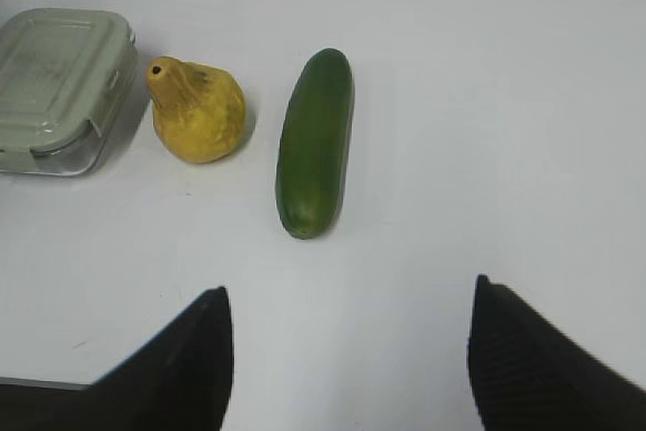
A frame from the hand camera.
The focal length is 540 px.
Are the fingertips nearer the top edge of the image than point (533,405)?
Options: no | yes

yes

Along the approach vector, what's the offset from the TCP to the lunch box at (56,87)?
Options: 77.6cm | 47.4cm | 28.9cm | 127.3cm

28.9cm

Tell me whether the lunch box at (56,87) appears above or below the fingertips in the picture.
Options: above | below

above

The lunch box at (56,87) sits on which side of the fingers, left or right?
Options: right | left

left

